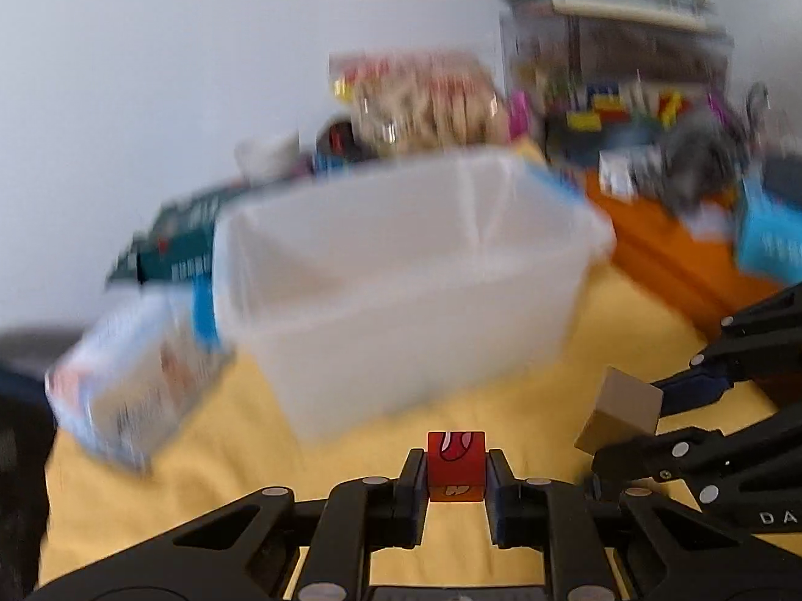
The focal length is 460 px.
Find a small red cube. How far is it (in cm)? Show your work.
Position in the image: (456, 462)
Edge pixels: (456, 431), (456, 503)
Span in the image = 503 - 431 = 72 px
Actual span ≈ 2.4 cm
Distance from the camera = focal length · actual span / span in the image = 460 · 2.4 / 72 = 15.3 cm
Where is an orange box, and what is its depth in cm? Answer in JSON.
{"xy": [658, 248], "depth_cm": 45.5}
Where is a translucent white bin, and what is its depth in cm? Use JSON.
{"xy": [408, 340], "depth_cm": 30.1}
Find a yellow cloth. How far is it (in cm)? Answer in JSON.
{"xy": [182, 504], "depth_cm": 27.5}
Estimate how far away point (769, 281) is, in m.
0.327
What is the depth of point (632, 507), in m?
0.089
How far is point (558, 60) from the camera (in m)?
0.494
